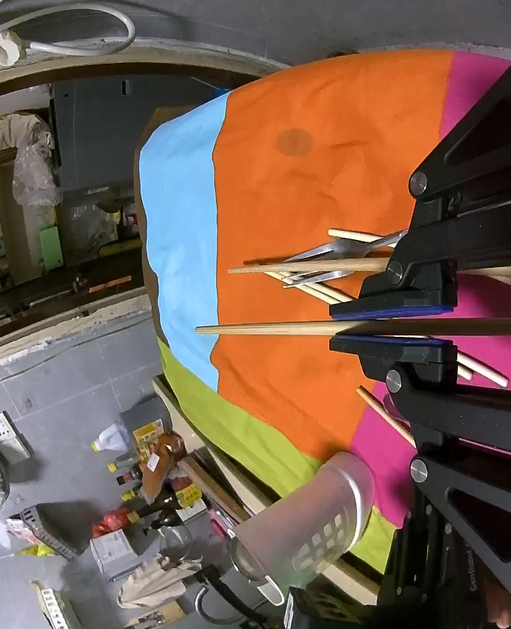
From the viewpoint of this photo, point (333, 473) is 0.225 m away.
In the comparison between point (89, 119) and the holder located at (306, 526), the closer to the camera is the holder located at (306, 526).
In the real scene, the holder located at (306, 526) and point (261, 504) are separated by 0.314 m, point to point.
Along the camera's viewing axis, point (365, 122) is 0.136 m out.
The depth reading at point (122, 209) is 1.559 m.
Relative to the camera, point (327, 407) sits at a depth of 0.240 m.
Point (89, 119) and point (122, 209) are 0.871 m apart.
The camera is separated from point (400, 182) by 0.135 m.
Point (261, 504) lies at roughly 0.444 m from the camera.
